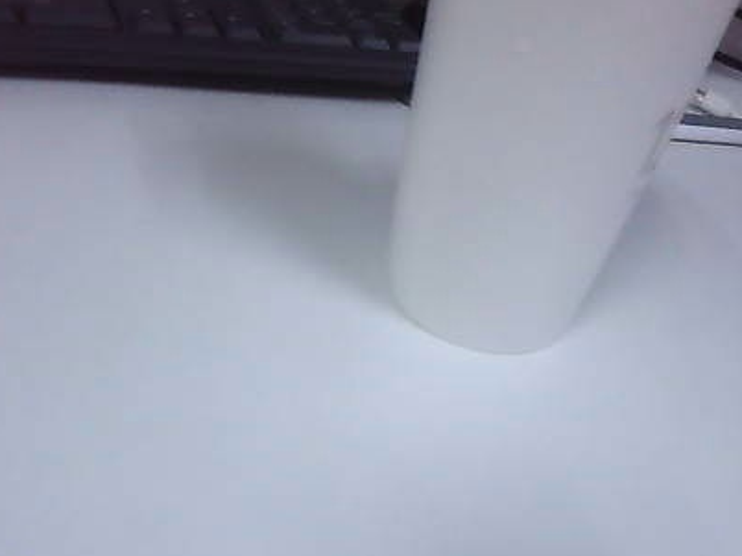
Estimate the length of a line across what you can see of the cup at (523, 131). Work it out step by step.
Real size ≈ 7.2 cm
Edges: (411, 112), (658, 155)
Size in pixels = √((658 - 411)² + (155 - 112)²) = 251 px
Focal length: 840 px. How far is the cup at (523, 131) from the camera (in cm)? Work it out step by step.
Depth = focal length × real size / size in pixels = 840 × 7.2 / 251 = 24.1 cm
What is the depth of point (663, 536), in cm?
22.6
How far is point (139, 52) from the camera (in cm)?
35.1
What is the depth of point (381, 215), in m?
0.328
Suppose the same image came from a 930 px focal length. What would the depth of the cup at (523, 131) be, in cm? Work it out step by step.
Depth = focal length × real size / size in pixels = 930 × 7.2 / 251 = 26.7 cm
